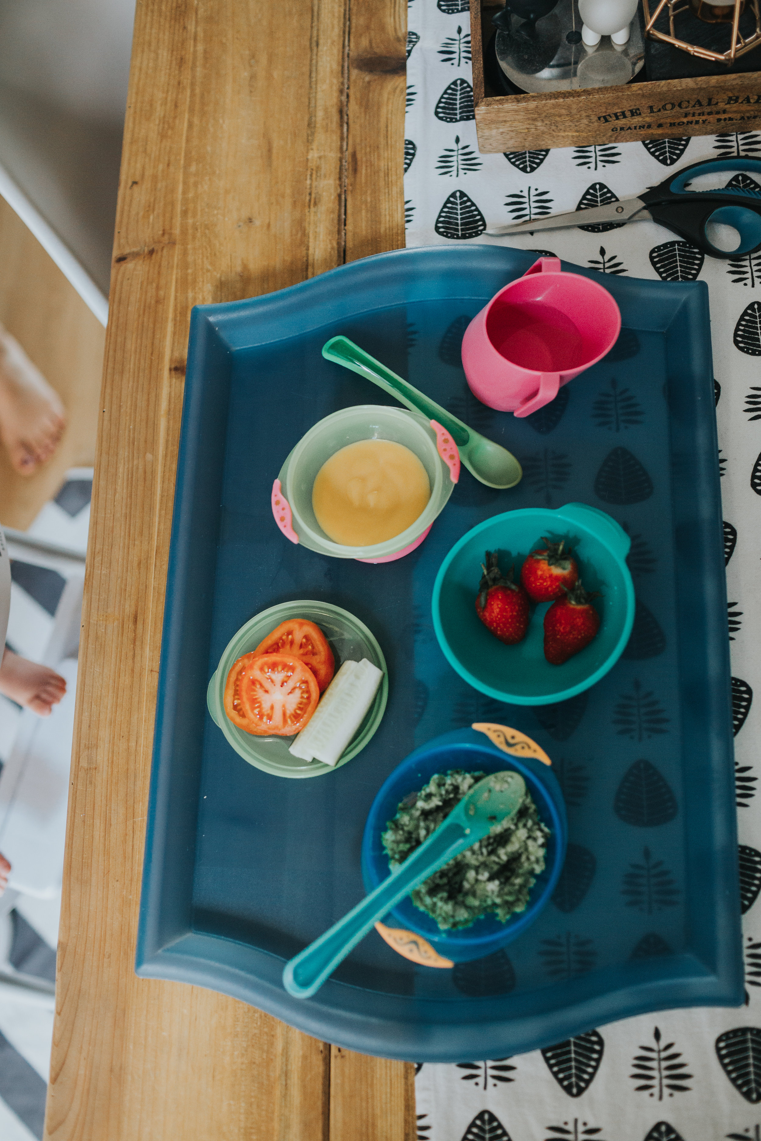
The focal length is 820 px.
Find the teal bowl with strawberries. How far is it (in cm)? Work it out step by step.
Position in the image: (528, 615)
Endpoints: (457, 672), (622, 528)
Apparent size = √((622 - 457)² + (672 - 528)²) = 219 px
True size ≈ 13.3 cm
Depth = focal length · true size / apparent size = 820 · 13.3 / 219 = 49.8 cm
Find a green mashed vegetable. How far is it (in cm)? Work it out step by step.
Position in the image: (475, 866)
Endpoints: (398, 808), (527, 895)
Apparent size = √((527 - 398)² + (895 - 808)²) = 156 px
True size ≈ 8.6 cm
Depth = focal length · true size / apparent size = 820 · 8.6 / 156 = 45.2 cm
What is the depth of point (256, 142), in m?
0.659
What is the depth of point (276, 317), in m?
0.586
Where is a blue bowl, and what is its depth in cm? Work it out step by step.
Position in the image: (469, 761)
Endpoints: (460, 729), (471, 957)
Apparent size = √((471 - 460)² + (957 - 729)²) = 228 px
True size ≈ 13.2 cm
Depth = focal length · true size / apparent size = 820 · 13.2 / 228 = 47.5 cm
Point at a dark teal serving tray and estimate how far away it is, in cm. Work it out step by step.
Position in the image: (599, 742)
Endpoints: (434, 251), (468, 1055)
Apparent size = √((468 - 434)² + (1055 - 251)²) = 805 px
True size ≈ 50.8 cm
Depth = focal length · true size / apparent size = 820 · 50.8 / 805 = 51.7 cm
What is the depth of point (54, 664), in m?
0.664
